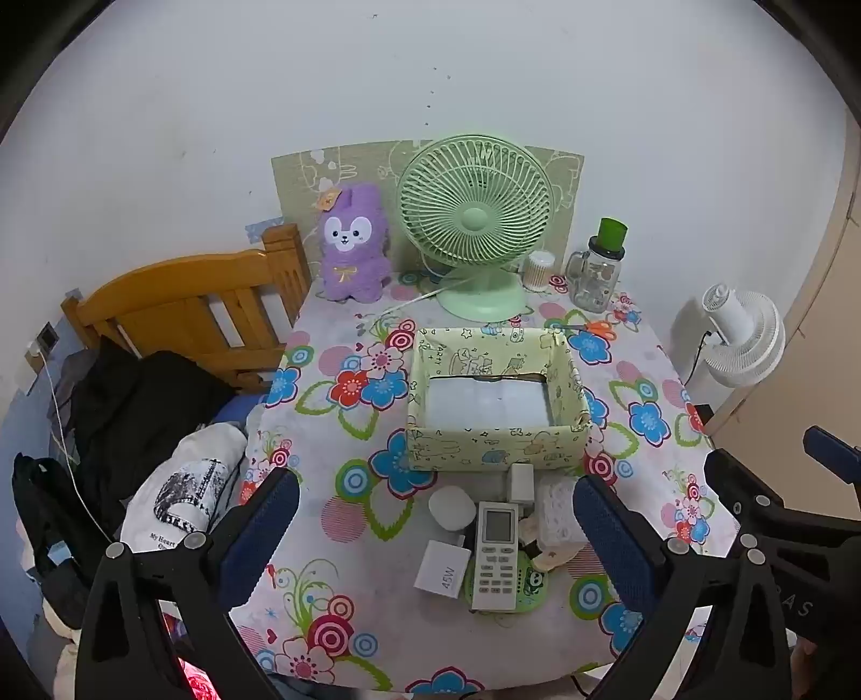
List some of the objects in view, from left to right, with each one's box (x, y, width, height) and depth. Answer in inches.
- wooden chair: [61, 224, 249, 167]; 25.0 in
- purple plush toy: [318, 183, 73, 120]; 20.9 in
- green desk fan: [398, 135, 155, 188]; 14.8 in
- white power adapter: [414, 540, 57, 58]; 11.5 in
- green round coaster: [462, 550, 87, 63]; 11.5 in
- white remote control: [471, 501, 48, 110]; 11.0 in
- white power adapter: [507, 463, 27, 42]; 13.7 in
- orange-handled scissors: [555, 321, 62, 21]; 22.3 in

